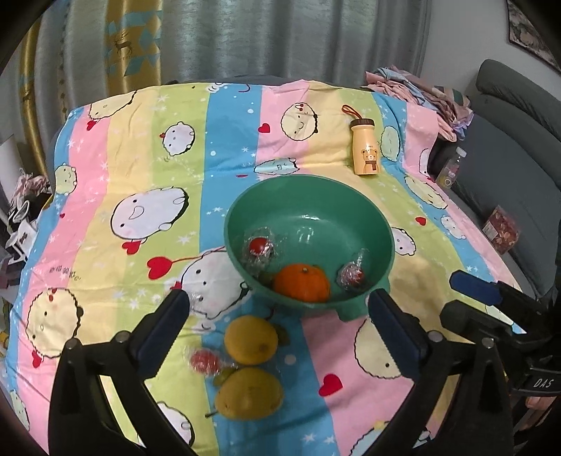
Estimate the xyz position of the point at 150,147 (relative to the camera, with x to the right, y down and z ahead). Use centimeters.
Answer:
(-29.2, -18.3, 39.0)

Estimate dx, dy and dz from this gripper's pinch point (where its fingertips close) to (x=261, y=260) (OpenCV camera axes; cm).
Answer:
(-2.5, 0.4, 13.5)

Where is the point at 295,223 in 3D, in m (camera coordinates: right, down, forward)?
(0.022, -0.009, 0.343)

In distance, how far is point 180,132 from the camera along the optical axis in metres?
0.399

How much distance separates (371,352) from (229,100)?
53.3 centimetres

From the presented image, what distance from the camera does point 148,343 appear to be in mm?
63

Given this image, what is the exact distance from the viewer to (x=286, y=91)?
42.9cm

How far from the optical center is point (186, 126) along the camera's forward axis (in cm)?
39.7

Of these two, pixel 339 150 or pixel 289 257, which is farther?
pixel 339 150

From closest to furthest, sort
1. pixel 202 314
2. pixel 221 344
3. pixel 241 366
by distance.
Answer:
1. pixel 241 366
2. pixel 221 344
3. pixel 202 314

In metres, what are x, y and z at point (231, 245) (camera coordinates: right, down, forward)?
(-0.055, 0.018, 0.229)

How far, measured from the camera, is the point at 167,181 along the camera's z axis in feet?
1.410

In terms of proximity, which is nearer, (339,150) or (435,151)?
(339,150)

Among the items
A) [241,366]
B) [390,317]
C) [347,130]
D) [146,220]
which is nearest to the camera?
[390,317]

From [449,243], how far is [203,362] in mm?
486

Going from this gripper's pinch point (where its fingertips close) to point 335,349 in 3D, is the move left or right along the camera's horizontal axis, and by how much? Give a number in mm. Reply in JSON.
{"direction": "right", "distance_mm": 62}

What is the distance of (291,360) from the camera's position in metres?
0.206

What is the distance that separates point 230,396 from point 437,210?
1.938ft

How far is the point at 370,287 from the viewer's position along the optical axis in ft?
0.716

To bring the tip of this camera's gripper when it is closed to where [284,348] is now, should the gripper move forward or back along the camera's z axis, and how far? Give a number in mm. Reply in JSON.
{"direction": "forward", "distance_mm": 85}

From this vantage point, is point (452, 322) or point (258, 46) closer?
point (452, 322)

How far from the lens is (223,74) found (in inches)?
26.57

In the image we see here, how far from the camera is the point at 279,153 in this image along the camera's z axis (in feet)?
1.565

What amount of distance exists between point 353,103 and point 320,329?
539 millimetres

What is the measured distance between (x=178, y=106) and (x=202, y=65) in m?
0.427

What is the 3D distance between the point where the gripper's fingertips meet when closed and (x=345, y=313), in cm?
9.1
